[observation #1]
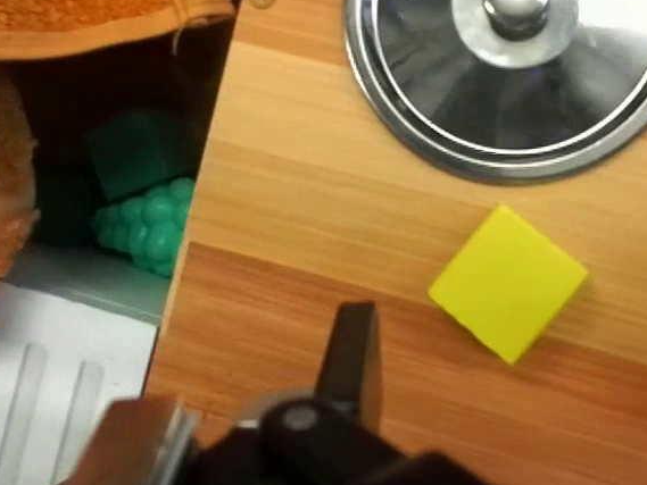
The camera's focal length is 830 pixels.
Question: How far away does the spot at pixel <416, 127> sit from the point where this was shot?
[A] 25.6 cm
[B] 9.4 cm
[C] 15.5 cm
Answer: [A] 25.6 cm

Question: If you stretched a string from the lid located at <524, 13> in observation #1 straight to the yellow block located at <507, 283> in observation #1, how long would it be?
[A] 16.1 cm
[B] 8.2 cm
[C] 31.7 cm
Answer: [B] 8.2 cm

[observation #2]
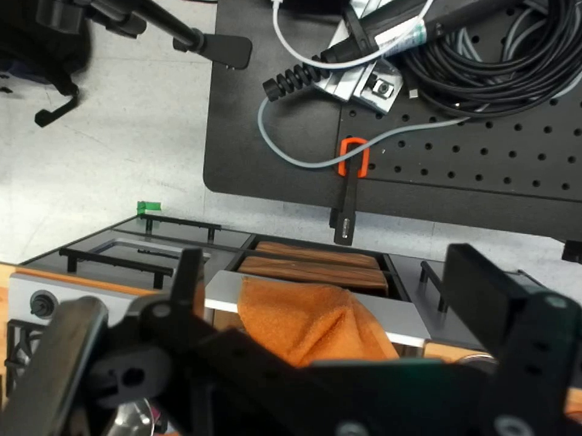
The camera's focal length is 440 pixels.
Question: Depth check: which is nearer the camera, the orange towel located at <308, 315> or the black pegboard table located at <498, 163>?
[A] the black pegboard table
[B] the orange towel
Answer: [A] the black pegboard table

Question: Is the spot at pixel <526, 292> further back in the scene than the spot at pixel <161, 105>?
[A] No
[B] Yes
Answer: [A] No

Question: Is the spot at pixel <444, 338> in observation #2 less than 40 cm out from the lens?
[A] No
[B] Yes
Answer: [A] No

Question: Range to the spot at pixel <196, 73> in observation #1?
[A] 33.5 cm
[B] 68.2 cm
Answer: [A] 33.5 cm

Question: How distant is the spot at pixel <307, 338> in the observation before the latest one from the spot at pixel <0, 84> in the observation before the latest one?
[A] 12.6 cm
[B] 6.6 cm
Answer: [A] 12.6 cm

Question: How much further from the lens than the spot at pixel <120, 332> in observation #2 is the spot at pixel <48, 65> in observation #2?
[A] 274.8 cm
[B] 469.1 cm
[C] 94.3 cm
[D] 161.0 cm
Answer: [C] 94.3 cm

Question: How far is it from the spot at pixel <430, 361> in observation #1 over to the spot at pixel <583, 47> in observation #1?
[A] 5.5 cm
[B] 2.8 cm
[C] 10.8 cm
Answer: [C] 10.8 cm

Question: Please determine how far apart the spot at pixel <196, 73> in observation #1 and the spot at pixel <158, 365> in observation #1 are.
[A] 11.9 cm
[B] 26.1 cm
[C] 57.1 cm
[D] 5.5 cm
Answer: [A] 11.9 cm

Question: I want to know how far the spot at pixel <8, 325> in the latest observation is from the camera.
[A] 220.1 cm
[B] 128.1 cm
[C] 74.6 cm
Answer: [C] 74.6 cm

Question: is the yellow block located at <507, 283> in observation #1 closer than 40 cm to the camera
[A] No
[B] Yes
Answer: [B] Yes

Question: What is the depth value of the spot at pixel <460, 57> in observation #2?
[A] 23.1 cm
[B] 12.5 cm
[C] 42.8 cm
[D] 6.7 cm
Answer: [C] 42.8 cm

